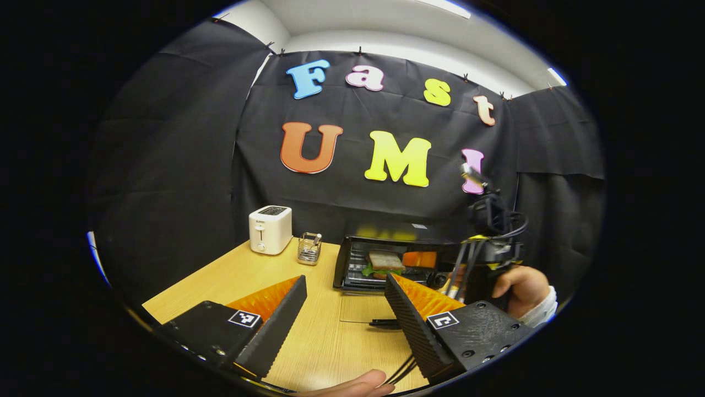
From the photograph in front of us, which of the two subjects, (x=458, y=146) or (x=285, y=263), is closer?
(x=285, y=263)

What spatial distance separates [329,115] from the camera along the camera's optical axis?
0.80 m

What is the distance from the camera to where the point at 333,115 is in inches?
31.74

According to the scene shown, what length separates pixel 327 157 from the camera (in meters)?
0.83

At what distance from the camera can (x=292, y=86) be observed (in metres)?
0.75

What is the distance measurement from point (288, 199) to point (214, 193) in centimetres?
38.4

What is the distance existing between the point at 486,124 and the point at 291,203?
1.30m

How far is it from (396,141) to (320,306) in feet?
2.84

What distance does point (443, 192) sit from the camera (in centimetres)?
83.7

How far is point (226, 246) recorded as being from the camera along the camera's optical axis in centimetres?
74.2

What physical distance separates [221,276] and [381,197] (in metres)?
0.76

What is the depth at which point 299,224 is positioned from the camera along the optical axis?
32.61 inches

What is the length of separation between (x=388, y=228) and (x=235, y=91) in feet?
3.29

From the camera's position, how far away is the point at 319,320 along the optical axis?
29.9 centimetres

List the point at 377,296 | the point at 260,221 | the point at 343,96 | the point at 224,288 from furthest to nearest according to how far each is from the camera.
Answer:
the point at 343,96
the point at 260,221
the point at 377,296
the point at 224,288

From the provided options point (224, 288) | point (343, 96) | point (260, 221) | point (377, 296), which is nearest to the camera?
point (224, 288)

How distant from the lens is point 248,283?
1.195 feet

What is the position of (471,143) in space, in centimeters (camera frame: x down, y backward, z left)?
(-40.0, -80.7, -71.5)

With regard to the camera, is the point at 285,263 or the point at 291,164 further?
the point at 291,164

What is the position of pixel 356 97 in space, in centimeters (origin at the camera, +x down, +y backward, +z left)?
(-64.4, -79.2, -2.7)

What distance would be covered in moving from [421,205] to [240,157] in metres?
0.97

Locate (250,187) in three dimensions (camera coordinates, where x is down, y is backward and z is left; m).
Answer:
(-0.091, -0.805, 0.518)

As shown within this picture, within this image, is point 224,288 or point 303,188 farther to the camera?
point 303,188
